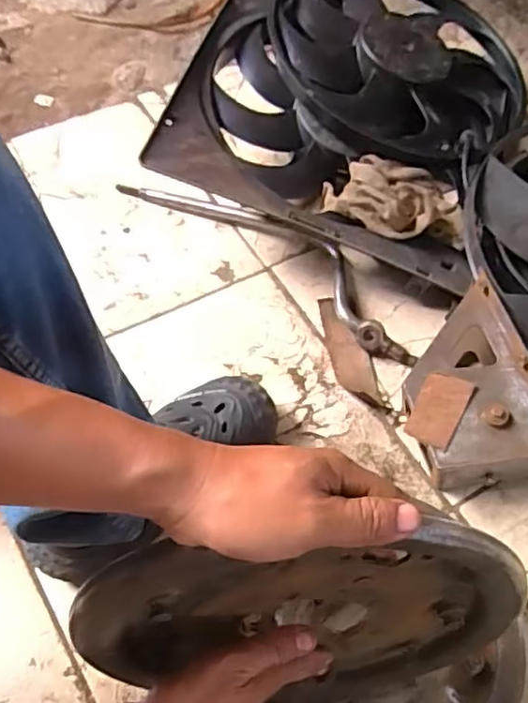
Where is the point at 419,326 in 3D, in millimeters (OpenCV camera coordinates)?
(199, -28, 777)

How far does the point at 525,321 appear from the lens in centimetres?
67.0

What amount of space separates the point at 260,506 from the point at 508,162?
69.6 centimetres

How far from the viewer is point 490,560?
0.328 metres

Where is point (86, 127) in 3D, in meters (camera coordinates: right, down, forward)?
(-0.241, -0.304, 0.989)

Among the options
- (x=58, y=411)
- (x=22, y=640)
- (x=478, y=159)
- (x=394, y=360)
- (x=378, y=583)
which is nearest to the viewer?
(x=58, y=411)

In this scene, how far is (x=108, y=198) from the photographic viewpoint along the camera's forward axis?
914 mm

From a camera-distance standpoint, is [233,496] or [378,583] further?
[378,583]

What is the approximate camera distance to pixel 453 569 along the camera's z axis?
0.351m

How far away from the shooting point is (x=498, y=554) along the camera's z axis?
331 mm

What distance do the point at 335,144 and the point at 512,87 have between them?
0.294m

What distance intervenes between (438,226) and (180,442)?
57.5 centimetres

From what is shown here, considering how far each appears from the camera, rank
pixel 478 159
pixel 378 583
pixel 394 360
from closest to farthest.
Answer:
pixel 378 583 < pixel 394 360 < pixel 478 159

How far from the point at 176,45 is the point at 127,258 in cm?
43.5

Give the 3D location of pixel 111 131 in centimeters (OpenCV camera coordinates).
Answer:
(-20.8, -30.1, 98.8)

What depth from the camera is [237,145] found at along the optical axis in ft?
2.779

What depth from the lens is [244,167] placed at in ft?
2.643

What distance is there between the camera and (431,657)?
44.0 cm

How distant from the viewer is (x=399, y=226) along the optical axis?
2.524 feet

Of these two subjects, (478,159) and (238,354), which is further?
(478,159)

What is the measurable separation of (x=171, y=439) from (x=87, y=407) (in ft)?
0.126

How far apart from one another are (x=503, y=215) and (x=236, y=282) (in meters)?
0.338
